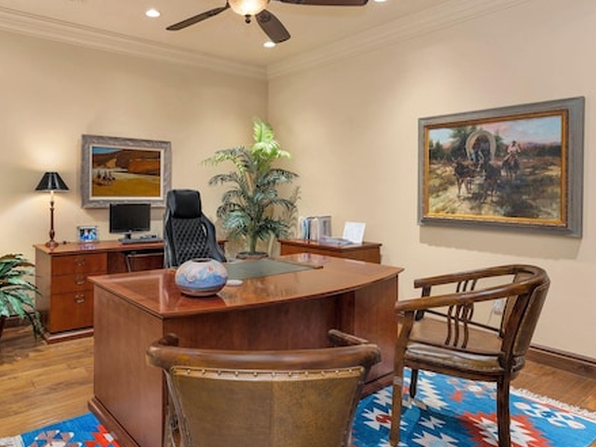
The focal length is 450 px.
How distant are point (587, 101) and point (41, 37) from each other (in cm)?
468

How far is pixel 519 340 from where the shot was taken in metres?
2.31

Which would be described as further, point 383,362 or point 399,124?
point 399,124

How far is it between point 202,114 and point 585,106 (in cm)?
379

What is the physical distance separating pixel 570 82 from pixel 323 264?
2228 millimetres

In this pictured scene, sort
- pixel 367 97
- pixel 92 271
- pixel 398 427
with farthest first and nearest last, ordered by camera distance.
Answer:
pixel 367 97 → pixel 92 271 → pixel 398 427

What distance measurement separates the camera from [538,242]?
3.67 metres

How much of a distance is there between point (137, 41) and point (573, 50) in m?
4.00

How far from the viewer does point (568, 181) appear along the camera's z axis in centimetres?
345

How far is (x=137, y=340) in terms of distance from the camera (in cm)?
207

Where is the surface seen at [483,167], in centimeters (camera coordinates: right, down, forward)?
(154, -47, 392)

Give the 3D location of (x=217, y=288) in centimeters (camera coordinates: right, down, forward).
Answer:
(-40, 32, 217)

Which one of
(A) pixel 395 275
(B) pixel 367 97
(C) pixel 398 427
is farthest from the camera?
(B) pixel 367 97

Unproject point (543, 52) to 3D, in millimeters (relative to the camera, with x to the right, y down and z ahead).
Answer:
(1839, -1301, 3558)

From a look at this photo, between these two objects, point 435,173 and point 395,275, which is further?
point 435,173

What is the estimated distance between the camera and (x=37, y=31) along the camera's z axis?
13.1 ft

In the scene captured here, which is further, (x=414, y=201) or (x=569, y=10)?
(x=414, y=201)

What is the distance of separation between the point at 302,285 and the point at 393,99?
2.74 metres

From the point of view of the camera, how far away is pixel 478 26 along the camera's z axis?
390cm

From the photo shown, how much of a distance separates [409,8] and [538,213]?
2095 mm

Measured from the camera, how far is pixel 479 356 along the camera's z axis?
2.33 meters

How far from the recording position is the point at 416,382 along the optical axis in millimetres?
2954

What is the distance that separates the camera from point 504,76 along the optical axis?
377 centimetres
